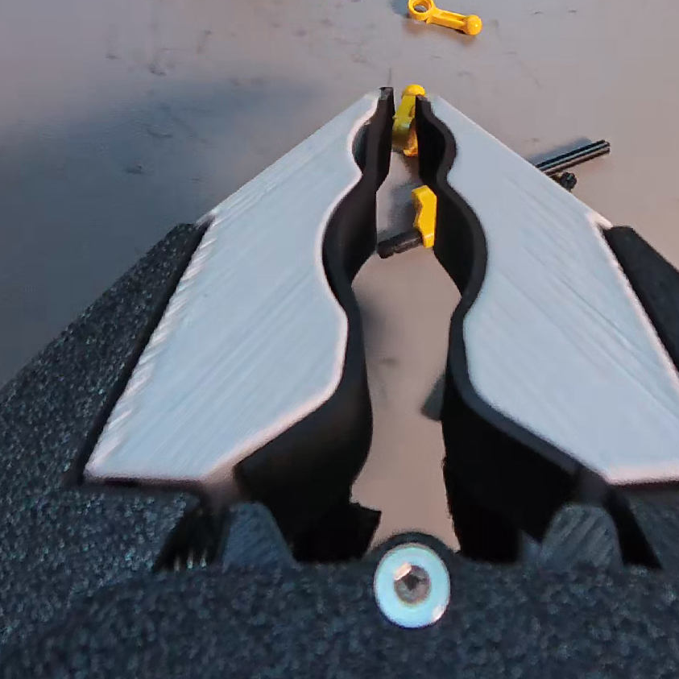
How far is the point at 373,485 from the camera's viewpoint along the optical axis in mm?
162

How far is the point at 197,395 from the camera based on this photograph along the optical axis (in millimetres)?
78

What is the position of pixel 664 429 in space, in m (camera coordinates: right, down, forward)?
(0.034, 0.009, 0.069)

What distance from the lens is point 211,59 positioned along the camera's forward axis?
0.551 ft

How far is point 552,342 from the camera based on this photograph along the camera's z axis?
7.8cm

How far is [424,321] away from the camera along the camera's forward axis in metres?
0.167

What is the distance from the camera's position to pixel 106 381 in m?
0.080

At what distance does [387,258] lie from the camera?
0.164 meters

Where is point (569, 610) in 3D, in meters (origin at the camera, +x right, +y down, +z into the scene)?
(0.018, 0.020, 0.056)

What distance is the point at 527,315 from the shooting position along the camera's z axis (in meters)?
0.082

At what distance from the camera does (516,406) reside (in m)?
0.073
